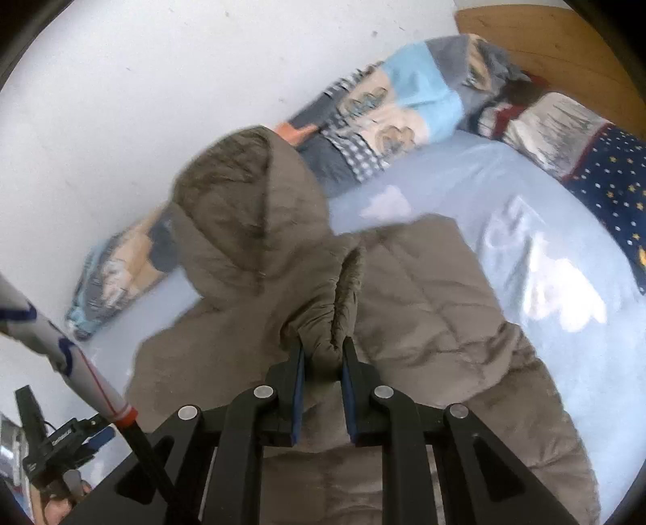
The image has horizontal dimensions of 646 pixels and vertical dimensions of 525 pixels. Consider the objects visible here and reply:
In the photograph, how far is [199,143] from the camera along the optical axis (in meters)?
0.778

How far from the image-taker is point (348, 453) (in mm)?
156

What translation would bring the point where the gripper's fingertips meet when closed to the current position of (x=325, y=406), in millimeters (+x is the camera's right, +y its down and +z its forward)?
(4, 63, 47)

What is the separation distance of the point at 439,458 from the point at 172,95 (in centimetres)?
109.0

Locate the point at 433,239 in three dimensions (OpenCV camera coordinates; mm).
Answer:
(113, -38, 226)

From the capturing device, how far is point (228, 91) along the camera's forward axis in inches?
25.99

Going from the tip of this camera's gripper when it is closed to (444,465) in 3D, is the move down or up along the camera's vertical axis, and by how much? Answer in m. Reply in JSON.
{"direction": "down", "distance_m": 0.019}

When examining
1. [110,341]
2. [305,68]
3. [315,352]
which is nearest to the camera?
[315,352]

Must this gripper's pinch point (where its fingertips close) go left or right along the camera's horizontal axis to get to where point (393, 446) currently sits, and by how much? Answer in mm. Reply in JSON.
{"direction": "right", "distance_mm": 18}

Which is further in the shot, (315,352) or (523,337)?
(523,337)

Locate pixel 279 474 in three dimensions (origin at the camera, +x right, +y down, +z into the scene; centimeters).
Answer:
(-3.4, 16.5, 16.0)

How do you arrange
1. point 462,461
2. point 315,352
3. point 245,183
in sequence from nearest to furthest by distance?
1. point 462,461
2. point 315,352
3. point 245,183

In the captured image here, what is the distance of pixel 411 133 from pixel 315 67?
1.804 ft

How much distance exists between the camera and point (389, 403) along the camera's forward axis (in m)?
0.069

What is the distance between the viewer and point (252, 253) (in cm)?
41.7

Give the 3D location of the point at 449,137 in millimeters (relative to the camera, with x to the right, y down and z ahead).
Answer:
(315, -342, 472)

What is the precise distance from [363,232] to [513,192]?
265mm

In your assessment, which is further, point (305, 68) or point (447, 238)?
point (305, 68)

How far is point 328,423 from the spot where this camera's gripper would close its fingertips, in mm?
87

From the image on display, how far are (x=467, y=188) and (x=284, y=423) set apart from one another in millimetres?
424

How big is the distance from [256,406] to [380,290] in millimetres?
167

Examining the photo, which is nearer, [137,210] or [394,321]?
[394,321]

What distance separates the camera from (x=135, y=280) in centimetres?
56.8

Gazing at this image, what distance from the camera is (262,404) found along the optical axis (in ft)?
0.227

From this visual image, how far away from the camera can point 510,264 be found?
22.3 centimetres

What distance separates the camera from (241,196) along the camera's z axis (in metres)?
0.411

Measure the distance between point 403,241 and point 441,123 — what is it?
1.186 feet
